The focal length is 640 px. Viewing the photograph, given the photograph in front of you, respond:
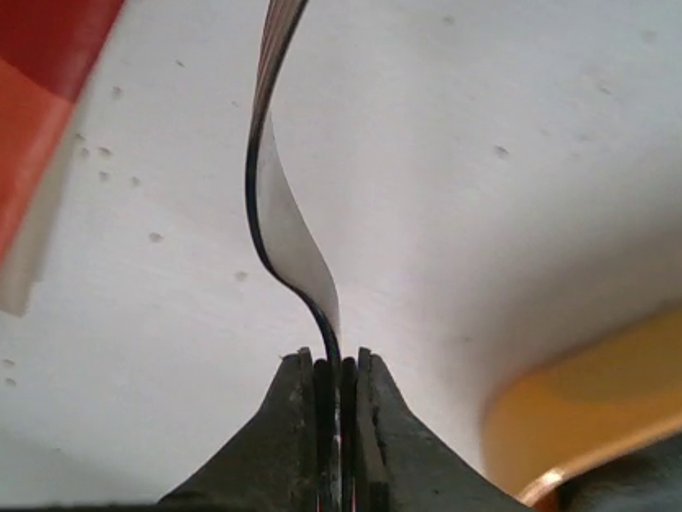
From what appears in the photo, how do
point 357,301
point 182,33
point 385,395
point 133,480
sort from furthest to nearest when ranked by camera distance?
point 133,480
point 357,301
point 182,33
point 385,395

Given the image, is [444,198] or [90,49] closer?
[90,49]

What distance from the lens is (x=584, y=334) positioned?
0.278 meters

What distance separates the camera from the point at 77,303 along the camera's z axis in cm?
25.8

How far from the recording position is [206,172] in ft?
0.774

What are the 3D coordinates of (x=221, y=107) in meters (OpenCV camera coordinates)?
(-0.042, -0.053, 0.225)

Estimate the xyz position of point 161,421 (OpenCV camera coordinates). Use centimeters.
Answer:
(-8.3, 7.6, 28.8)

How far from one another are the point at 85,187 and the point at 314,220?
0.087 meters

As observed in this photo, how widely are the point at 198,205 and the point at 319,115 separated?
0.057 meters

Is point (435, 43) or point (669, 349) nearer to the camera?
point (435, 43)

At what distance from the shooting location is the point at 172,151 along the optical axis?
23.1 cm

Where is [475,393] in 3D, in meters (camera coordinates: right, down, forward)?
(0.060, 0.061, 0.291)

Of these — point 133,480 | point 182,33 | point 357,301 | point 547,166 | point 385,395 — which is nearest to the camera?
point 385,395

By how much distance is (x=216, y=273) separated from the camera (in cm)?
25.6

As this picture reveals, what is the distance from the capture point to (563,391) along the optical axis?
262 millimetres

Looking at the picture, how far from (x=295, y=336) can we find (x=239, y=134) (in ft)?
0.293

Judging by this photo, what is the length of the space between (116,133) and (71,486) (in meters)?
0.183

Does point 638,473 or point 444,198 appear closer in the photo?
point 444,198

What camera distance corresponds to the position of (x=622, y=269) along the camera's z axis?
0.265 metres

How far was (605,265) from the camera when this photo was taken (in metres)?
0.264

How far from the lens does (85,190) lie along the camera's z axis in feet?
0.772

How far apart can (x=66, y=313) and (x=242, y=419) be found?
0.302ft

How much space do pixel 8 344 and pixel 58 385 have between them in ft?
0.092
